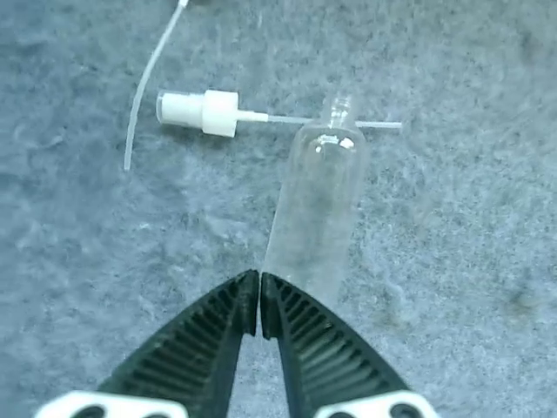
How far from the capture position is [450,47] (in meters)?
0.241

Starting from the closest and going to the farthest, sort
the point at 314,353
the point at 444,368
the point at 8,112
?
the point at 314,353
the point at 8,112
the point at 444,368

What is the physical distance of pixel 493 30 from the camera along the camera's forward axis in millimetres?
245

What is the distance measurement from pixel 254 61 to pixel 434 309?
0.597ft

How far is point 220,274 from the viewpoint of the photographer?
223 mm

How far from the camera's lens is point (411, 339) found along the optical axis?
0.237 meters

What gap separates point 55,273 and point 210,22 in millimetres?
162

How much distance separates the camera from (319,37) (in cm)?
23.1

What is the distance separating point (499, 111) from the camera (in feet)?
0.802

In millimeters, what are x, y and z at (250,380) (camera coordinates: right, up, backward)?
(-22, -98, -225)

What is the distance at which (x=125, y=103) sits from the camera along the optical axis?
21.7 cm

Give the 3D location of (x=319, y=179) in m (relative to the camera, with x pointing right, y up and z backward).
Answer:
(0.018, 0.017, -0.230)

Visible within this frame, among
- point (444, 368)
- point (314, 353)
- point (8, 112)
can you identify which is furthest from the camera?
point (444, 368)

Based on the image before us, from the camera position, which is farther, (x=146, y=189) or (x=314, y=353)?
(x=146, y=189)

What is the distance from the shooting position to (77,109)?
21.4cm

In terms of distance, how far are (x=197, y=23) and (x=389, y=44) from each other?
0.113 metres

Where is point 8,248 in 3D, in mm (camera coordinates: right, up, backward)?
(-149, -21, -209)

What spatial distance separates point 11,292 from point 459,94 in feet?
0.914

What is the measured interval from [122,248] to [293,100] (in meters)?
0.128

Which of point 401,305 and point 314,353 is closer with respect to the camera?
point 314,353

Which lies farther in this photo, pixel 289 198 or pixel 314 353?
pixel 289 198

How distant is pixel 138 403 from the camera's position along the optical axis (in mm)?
74

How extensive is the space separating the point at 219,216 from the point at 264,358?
3.36 inches
